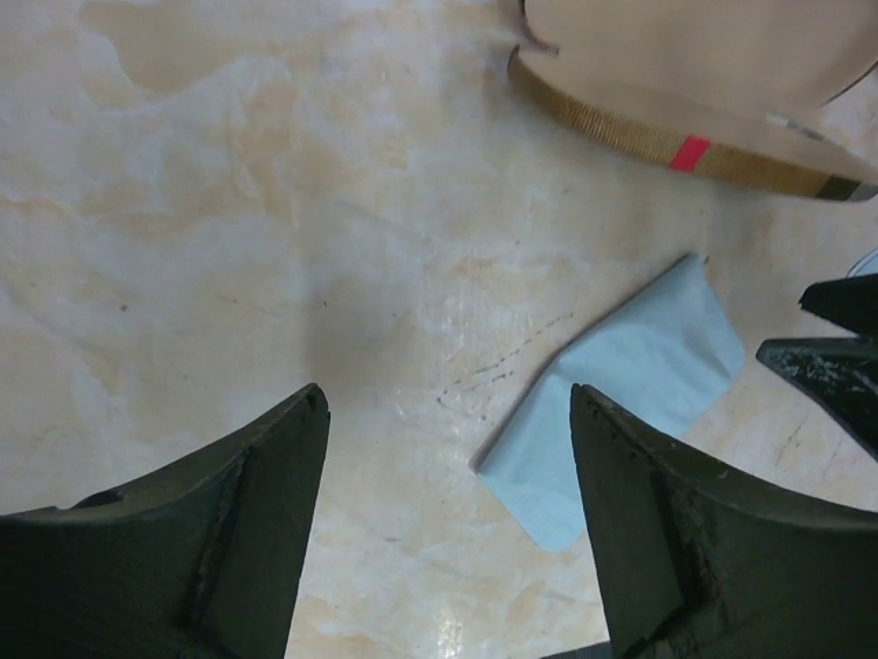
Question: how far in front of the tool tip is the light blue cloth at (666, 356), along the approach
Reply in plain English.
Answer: Moving straight along its axis, the tool tip reaches the level of the light blue cloth at (666, 356) after 69 mm.

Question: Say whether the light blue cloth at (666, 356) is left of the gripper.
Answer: No

